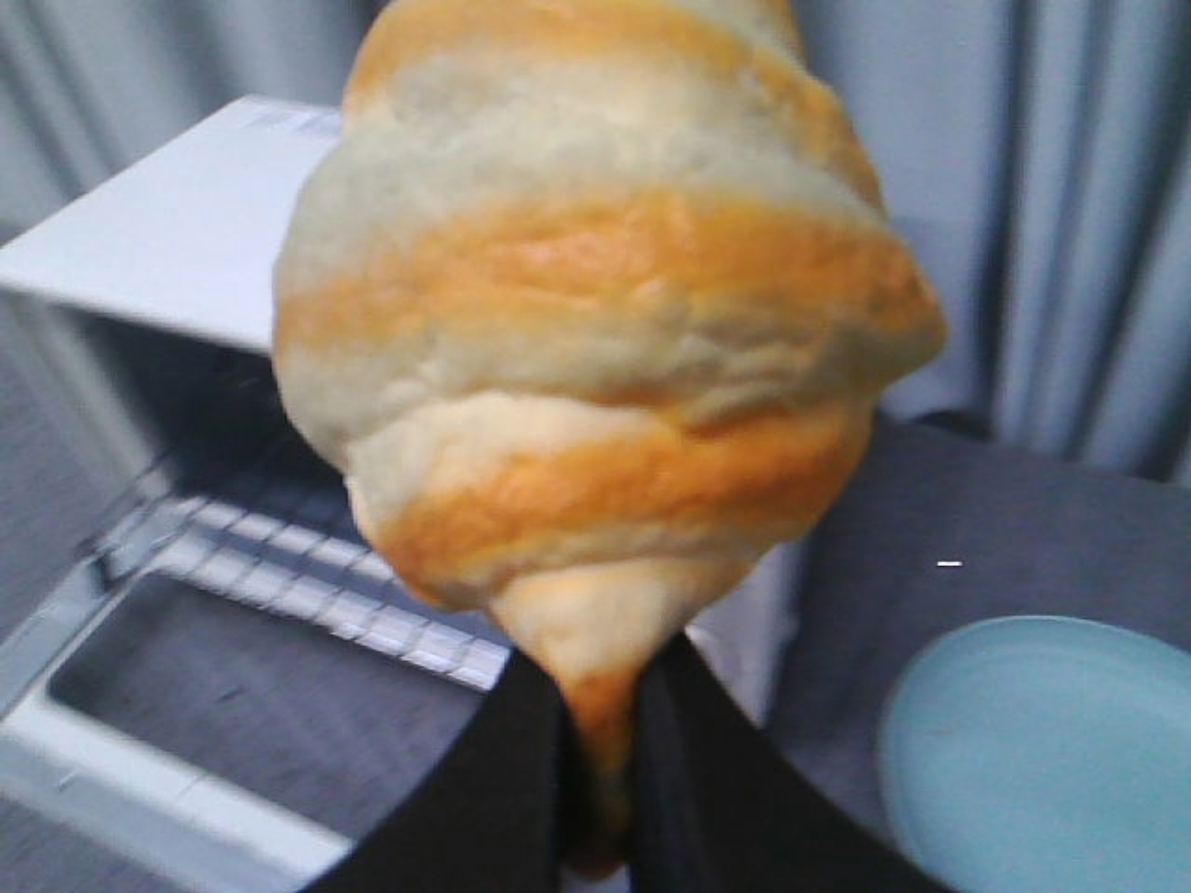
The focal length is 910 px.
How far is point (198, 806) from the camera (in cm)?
38.7
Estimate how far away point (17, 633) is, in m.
0.45
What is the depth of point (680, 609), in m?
0.10
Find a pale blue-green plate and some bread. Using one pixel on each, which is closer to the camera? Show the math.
Pale blue-green plate: pixel (1035, 748), depth: about 43.3 cm
Bread: pixel (605, 302), depth: about 9.0 cm
Comparison: 9.0 < 43.3
Closer to the camera: bread
